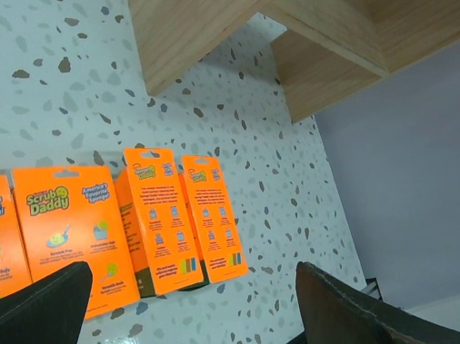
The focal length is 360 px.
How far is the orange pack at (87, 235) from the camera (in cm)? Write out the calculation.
Physical span ≈ 9.7 cm
Opposite edges: (26, 250), (122, 227)
Span in the image = √((122 - 26)² + (250 - 227)²) = 99 px
Depth = focal length · physical span / span in the image = 360 · 9.7 / 99 = 35.3 cm
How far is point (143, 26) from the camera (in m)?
0.515
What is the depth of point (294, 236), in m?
0.677
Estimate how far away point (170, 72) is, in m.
0.480
